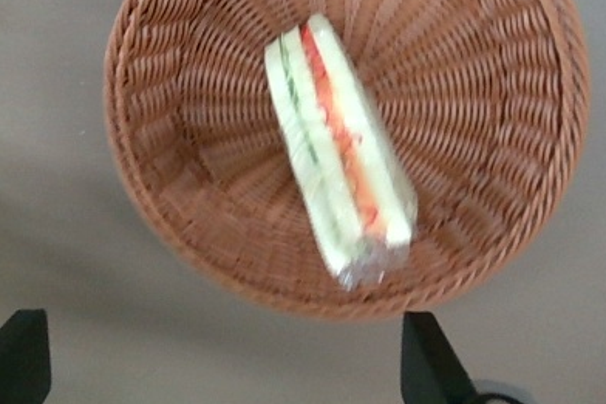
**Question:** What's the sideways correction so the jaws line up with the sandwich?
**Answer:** 4.9 cm to the right, more or less.

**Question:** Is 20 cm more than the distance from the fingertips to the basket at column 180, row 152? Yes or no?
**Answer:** no

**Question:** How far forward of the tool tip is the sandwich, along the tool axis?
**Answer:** Still 17.4 cm.

